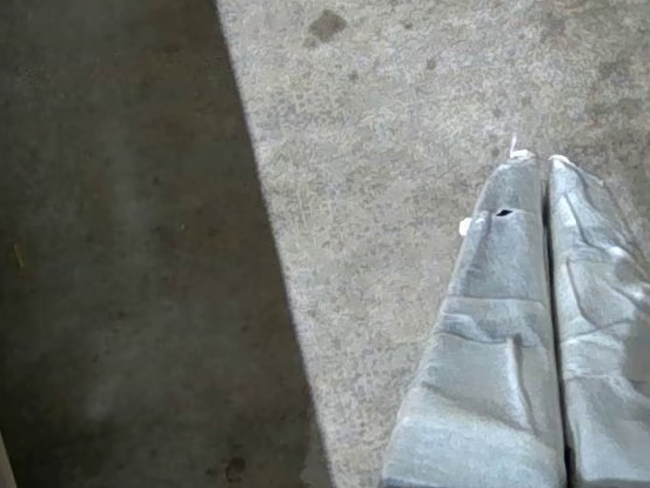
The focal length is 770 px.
Between the spot at pixel (597, 156) and the spot at pixel (13, 159), the one that lies farther from the camera is the spot at pixel (13, 159).
Seen from the camera, the spot at pixel (193, 13) lies at a depth of 54.4 cm.
The spot at pixel (262, 455) and the spot at pixel (207, 220) sit about 18.0 cm from each other.
The range from the camera to the spot at pixel (262, 455) is 58.9 cm.
The distance of the spot at pixel (413, 300) from the spot at pixel (193, 13) is about 25.1 cm.
The spot at pixel (413, 300) appears at a camera distance of 54.4 cm.
The distance between the lens and the spot at pixel (207, 220) is 56.7 cm.
The distance between the lens and the spot at pixel (288, 293) is 56.3 cm.
